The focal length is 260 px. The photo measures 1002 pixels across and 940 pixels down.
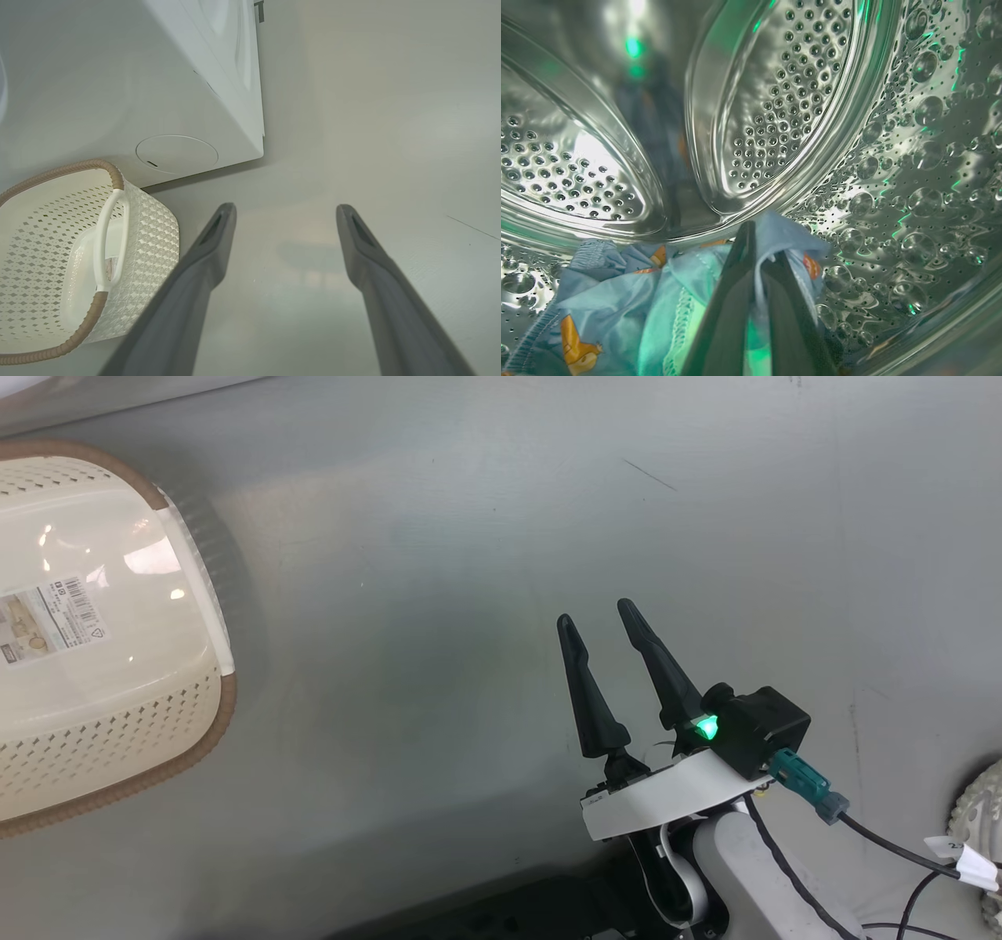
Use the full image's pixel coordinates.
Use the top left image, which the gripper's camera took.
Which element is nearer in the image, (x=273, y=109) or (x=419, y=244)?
(x=419, y=244)

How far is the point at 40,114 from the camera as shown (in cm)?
31.1

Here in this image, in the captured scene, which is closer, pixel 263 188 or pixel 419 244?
pixel 419 244

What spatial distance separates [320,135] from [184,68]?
9.76 inches

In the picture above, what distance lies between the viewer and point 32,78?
0.270 m

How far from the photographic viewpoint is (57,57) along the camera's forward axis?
0.251 meters

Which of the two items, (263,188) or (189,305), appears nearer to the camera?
(189,305)

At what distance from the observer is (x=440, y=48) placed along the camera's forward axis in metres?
0.415

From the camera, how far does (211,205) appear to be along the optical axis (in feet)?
1.498

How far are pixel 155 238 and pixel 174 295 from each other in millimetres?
319

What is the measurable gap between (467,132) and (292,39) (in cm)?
39.1

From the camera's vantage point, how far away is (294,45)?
21.71 inches

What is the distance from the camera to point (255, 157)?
0.421 meters

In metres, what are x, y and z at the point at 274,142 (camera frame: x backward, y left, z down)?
(-0.464, -0.045, -0.081)

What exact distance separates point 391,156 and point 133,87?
0.348 meters

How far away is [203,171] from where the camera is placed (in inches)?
17.64

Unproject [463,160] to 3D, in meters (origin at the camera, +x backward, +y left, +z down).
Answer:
(-0.327, -0.295, -0.039)
